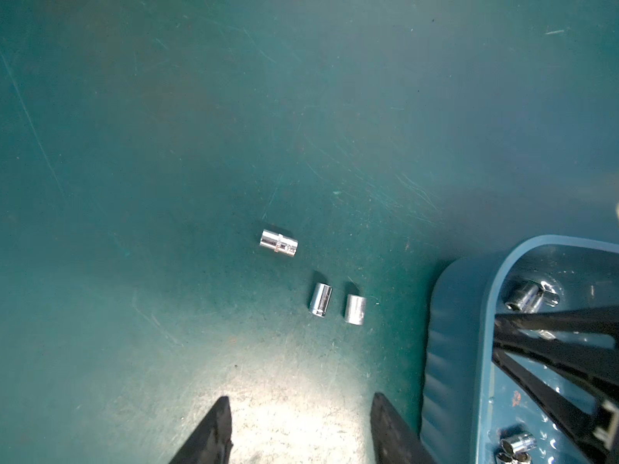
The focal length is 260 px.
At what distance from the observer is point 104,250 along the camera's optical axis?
0.15 meters

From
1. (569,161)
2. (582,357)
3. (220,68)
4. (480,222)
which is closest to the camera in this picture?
(582,357)

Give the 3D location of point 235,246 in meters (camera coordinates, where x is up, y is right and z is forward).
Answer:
(-0.010, -0.050, 0.173)

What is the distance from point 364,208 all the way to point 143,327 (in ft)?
0.55

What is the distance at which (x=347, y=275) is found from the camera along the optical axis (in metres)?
0.19

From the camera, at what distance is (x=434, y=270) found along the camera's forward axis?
209 millimetres

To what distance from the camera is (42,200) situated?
0.488ft

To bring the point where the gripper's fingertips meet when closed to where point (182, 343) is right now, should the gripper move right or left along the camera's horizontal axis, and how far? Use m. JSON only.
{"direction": "left", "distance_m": 0.078}

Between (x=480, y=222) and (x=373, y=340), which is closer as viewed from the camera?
(x=373, y=340)

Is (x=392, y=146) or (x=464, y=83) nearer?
(x=392, y=146)

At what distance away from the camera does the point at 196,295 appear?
0.17 m

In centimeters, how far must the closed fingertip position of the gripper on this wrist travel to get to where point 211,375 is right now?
10.0

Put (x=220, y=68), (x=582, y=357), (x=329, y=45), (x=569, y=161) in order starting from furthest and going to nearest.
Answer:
(x=569, y=161), (x=329, y=45), (x=220, y=68), (x=582, y=357)

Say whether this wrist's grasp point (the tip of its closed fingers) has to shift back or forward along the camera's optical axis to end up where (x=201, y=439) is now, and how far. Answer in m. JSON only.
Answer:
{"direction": "back", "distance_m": 0.026}

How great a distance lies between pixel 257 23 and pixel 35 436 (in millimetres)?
279

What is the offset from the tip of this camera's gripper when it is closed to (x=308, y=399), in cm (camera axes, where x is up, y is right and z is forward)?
(-5.6, 0.2, 8.5)

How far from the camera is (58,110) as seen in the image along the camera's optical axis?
6.04 inches

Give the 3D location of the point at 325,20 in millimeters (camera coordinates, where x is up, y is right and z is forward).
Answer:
(148, 11, 200)

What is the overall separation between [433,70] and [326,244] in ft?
0.53

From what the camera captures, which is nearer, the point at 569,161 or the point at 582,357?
the point at 582,357

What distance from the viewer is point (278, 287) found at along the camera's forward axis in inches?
7.03

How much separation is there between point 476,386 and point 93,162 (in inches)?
9.98

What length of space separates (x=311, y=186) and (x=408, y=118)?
97 millimetres

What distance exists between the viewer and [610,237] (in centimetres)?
25.9

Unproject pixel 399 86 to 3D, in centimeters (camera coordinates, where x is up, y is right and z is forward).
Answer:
(10.8, 7.1, 21.2)

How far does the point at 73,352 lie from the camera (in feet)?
0.48

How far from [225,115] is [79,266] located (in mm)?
126
